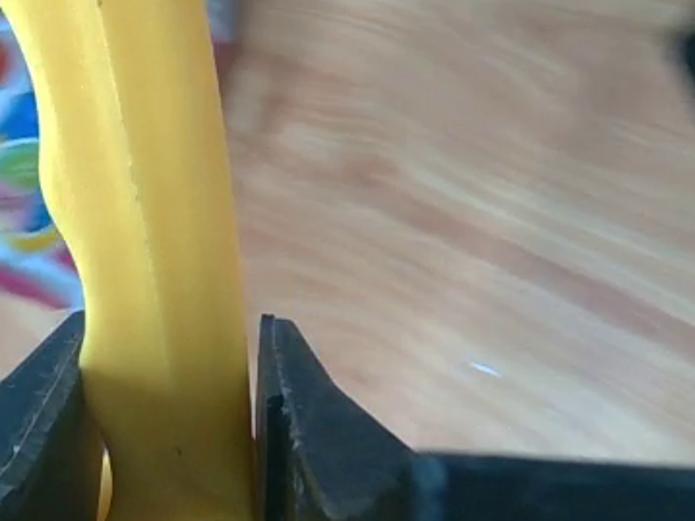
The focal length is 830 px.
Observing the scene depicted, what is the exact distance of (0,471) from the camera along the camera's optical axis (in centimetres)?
7.6

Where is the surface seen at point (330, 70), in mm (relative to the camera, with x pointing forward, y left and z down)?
(504, 12, -114)

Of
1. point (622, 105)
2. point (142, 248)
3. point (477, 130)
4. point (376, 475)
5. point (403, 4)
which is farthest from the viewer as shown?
point (403, 4)

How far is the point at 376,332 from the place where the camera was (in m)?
0.457

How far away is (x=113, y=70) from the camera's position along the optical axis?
0.093 metres

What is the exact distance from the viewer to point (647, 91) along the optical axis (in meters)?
0.405

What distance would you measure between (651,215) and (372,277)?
14.2 cm

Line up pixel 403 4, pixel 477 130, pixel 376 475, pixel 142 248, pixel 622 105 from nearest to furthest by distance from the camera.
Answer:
pixel 376 475, pixel 142 248, pixel 622 105, pixel 477 130, pixel 403 4

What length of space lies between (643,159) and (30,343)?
0.446 m

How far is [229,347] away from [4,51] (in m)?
0.346

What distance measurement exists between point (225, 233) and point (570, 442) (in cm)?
32.3

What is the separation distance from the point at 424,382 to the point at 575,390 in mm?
74

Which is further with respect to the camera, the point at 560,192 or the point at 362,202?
the point at 362,202

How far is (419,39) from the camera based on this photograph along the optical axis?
474 mm

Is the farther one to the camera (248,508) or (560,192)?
(560,192)

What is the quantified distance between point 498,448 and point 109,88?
0.350 metres

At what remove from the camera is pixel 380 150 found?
475 millimetres

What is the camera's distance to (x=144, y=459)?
11.0 centimetres

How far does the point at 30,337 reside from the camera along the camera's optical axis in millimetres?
615

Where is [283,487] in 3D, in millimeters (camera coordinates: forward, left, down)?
(74, 6, 20)

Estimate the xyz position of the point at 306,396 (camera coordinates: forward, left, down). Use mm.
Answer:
(102, 5, 16)

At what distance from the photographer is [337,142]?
0.492 metres

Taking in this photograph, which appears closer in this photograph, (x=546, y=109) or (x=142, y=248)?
(x=142, y=248)
